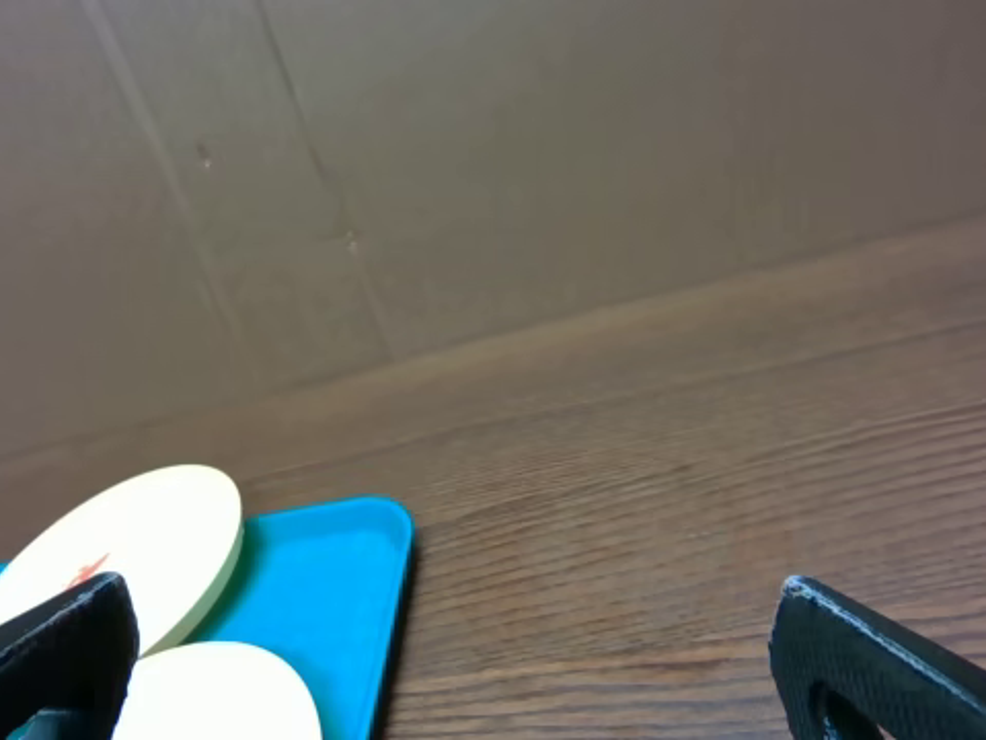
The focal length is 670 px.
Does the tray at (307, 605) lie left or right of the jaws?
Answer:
left
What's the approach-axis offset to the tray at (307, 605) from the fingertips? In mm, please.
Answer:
216
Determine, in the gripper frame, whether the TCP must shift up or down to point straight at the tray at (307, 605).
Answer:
down
